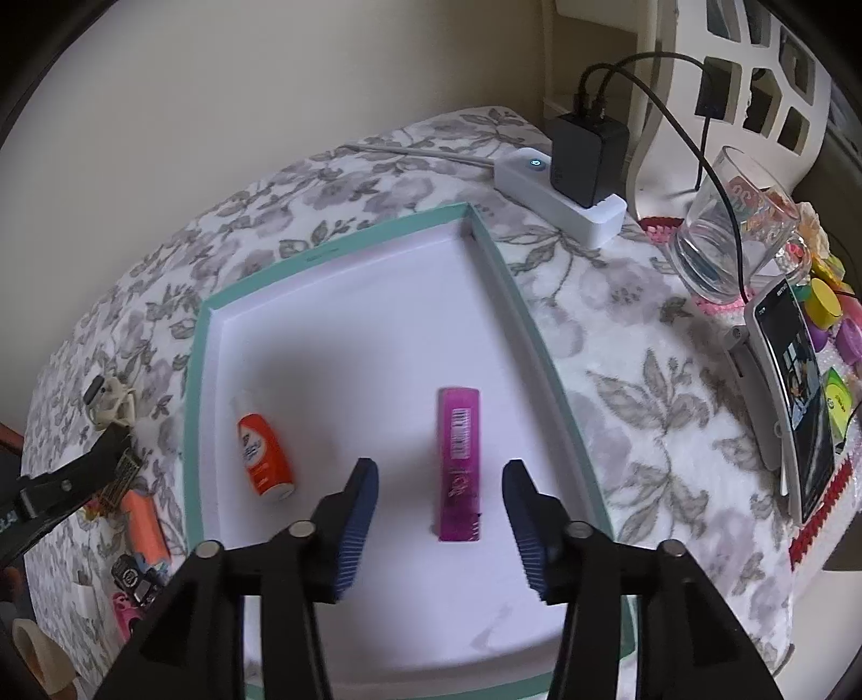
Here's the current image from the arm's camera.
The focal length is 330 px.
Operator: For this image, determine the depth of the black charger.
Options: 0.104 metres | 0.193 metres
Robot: 0.193 metres
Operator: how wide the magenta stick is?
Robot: 0.020 metres
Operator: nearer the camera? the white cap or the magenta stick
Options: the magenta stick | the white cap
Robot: the magenta stick
